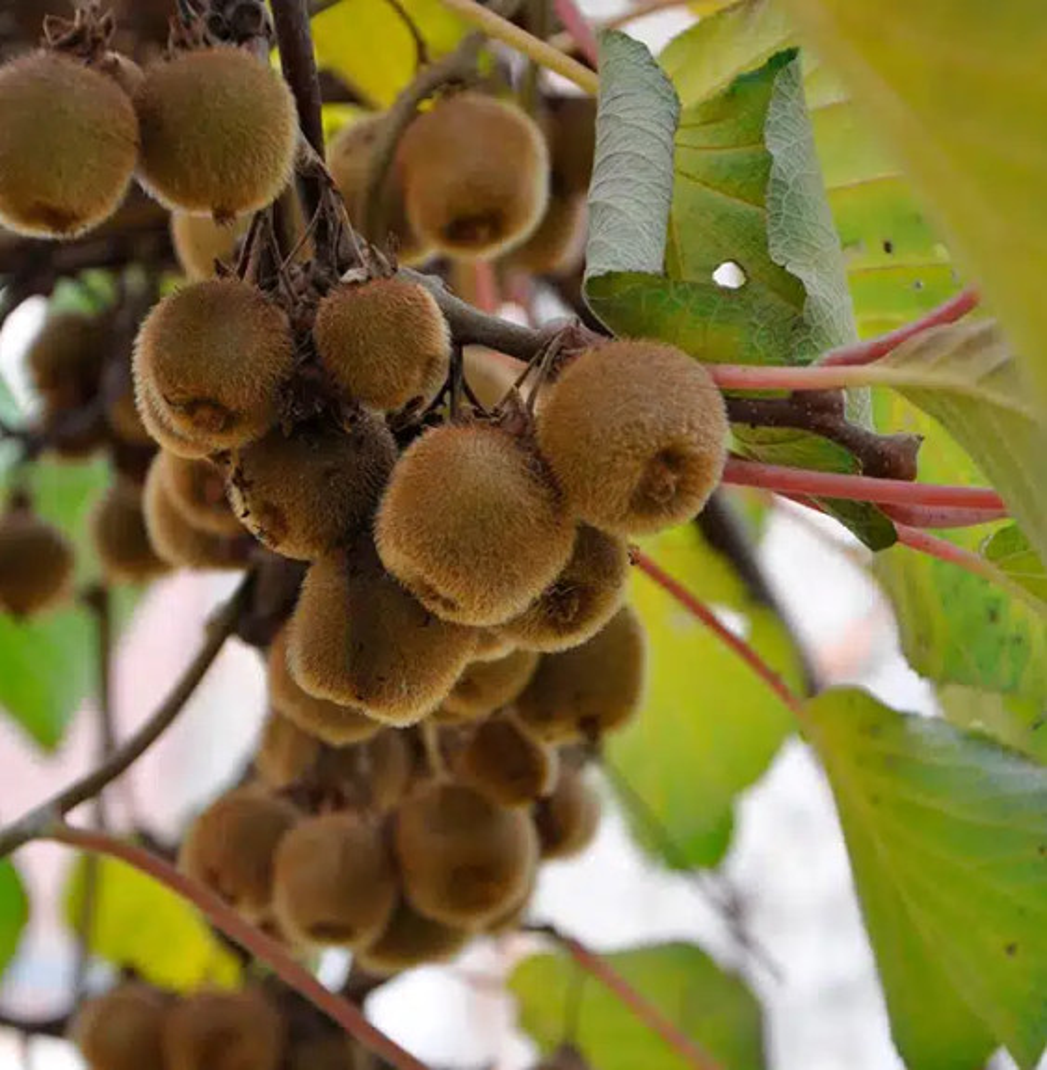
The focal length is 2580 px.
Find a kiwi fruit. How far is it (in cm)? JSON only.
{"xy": [473, 523], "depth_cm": 58.4}
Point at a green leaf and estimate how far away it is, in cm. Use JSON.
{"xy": [631, 160], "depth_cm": 65.3}
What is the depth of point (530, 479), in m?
0.593
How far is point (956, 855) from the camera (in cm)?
78.2
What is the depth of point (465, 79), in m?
0.822
